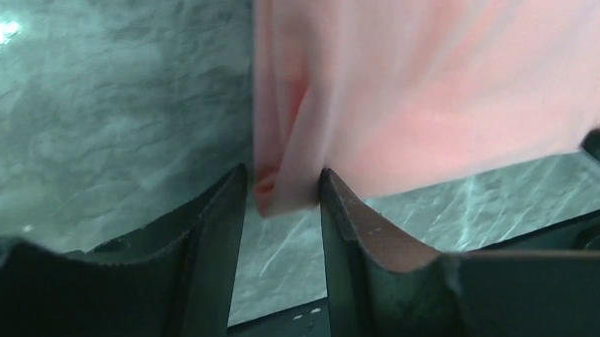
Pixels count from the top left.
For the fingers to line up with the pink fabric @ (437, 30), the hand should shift 59 mm to the right.
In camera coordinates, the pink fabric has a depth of 148 mm.
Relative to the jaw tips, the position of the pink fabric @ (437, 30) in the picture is higher.
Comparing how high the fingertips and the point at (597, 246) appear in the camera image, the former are higher.
